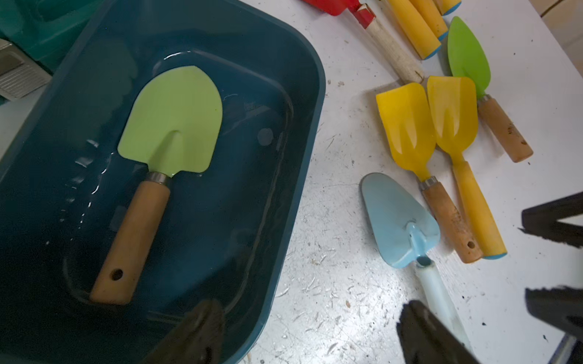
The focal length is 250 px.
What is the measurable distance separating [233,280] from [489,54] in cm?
45.0

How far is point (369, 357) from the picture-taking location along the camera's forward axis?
0.227m

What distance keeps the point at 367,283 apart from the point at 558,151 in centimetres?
35.6

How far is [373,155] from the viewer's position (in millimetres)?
269

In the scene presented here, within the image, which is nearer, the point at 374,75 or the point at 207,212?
the point at 207,212

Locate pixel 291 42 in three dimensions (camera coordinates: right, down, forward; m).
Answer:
(0.001, -0.112, 0.209)

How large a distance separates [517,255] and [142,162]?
41.8 centimetres

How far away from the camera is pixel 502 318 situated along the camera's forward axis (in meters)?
0.260

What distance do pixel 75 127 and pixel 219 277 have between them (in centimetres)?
14.6

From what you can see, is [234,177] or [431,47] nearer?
[234,177]

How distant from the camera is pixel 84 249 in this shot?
0.669ft

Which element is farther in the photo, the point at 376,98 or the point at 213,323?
the point at 376,98

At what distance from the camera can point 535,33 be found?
1.226ft

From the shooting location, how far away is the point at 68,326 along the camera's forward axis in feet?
0.587

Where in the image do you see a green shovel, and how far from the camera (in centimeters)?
(155, 183), 19.9 centimeters

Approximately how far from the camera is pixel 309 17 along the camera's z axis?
29.0 centimetres

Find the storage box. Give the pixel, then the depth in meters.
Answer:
(298, 167), 0.183 meters

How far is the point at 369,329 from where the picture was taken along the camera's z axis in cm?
23.2

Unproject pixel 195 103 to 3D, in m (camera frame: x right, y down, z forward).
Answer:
(-0.087, -0.068, 0.232)
